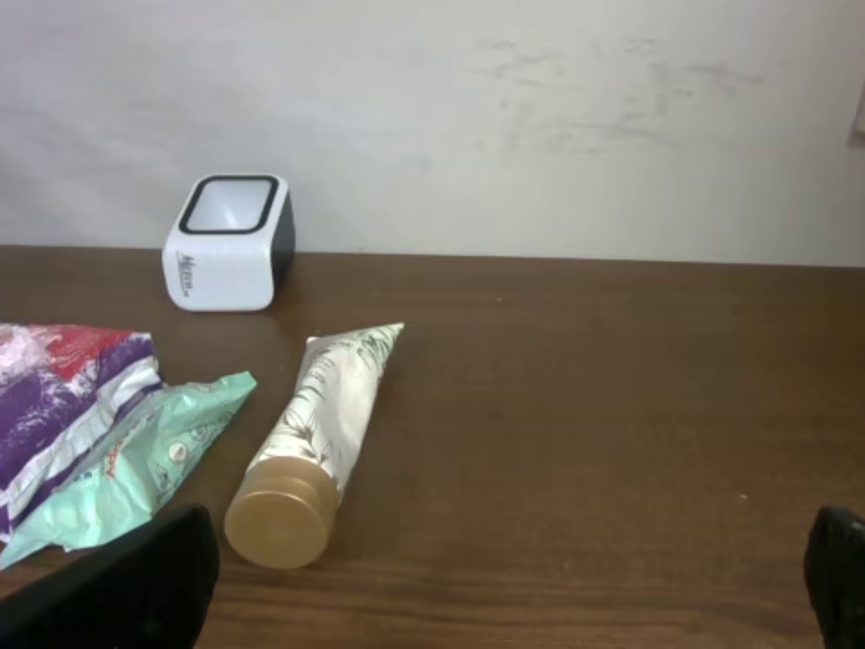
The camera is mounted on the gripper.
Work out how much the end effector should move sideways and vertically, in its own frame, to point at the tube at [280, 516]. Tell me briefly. Move 10.5 cm left and 12.3 cm down.
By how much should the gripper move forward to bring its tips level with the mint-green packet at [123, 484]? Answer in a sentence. The forward distance from the fingertips along the approach axis to the mint-green packet at [123, 484] is 14.9 cm.
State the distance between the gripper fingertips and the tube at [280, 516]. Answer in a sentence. Measured at the fingertips, my distance to the tube is 21.1 cm.
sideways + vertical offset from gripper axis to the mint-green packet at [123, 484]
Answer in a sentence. It's 18.5 cm left and 11.6 cm down in the gripper's frame.
